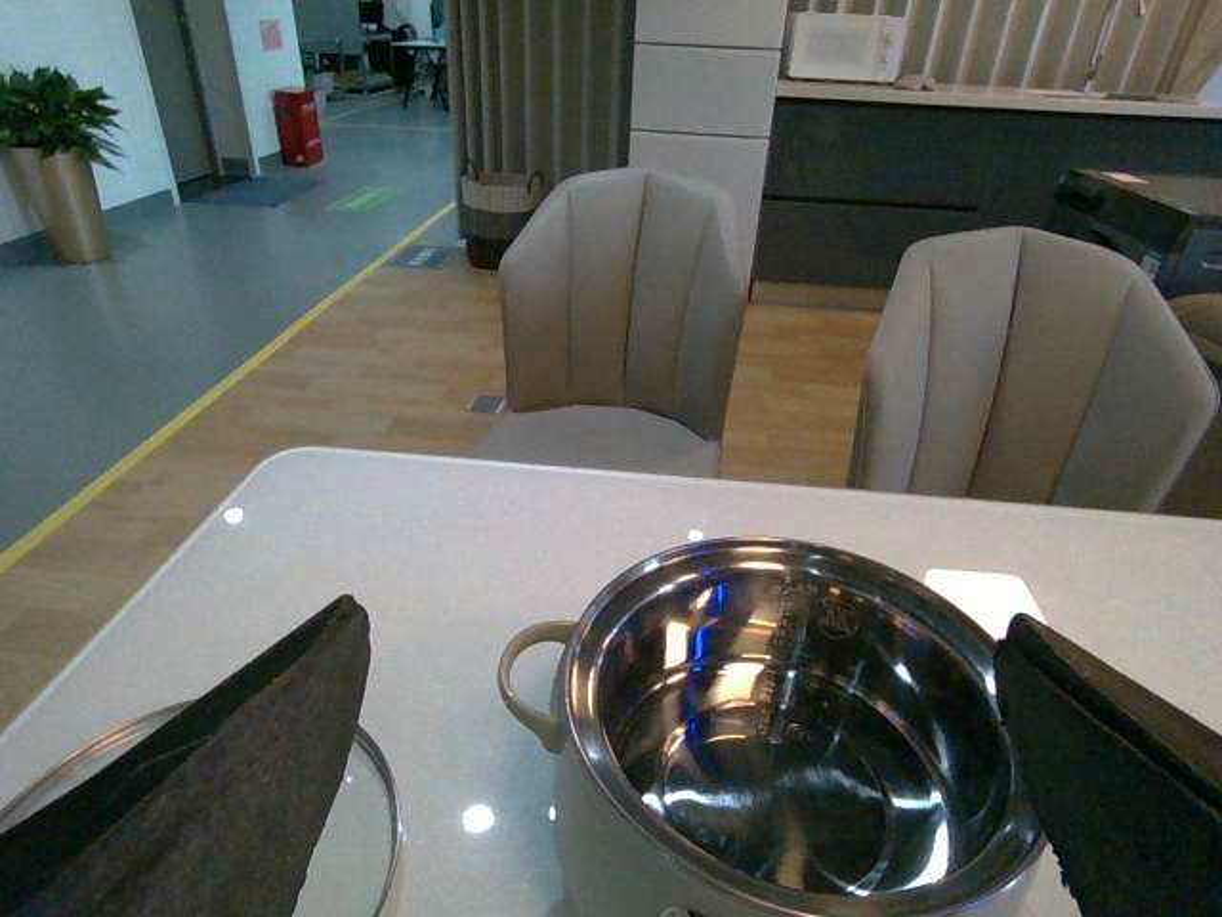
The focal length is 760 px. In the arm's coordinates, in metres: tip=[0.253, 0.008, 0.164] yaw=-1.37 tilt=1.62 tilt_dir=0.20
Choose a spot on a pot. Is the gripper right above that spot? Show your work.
Pot: pixel (575, 669)
Going straight down, the gripper lands: below the image
Offset right in the image ≈ -0.018 m
Offset up in the image ≈ 0.215 m
Image right, in the arm's axes = (cos(yaw), sin(yaw)) = (cos(-1.37), sin(-1.37)) = (0.199, -0.980)
Image up, in the arm's axes = (-sin(yaw), cos(yaw)) = (0.980, 0.199)
Move = offset right · image right + offset up · image up = -0.018 · (0.199, -0.980) + 0.215 · (0.980, 0.199) = (0.207, 0.060) m
Goal = tip + move = (0.253, 0.008) + (0.207, 0.060) = (0.460, 0.068) m
Length of the move = √(0.207² + 0.060²) = 0.216 m
Lined up (within 0.02 m)? 0.216 ≥ 0.02, so no
